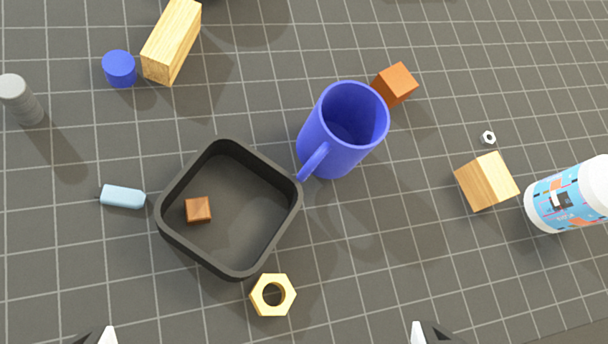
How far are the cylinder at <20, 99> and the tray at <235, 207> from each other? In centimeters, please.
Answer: They're about 22.2 centimetres apart.
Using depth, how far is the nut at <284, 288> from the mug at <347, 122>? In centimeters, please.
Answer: 20.6 centimetres or so.
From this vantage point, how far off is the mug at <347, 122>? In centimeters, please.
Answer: About 50.8 centimetres.
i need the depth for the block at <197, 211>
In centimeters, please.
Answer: 41.9 centimetres or so.
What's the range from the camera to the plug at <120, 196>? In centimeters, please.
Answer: It's roughly 42.1 centimetres from the lens.
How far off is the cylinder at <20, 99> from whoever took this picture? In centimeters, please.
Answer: Depth: 38.9 centimetres.
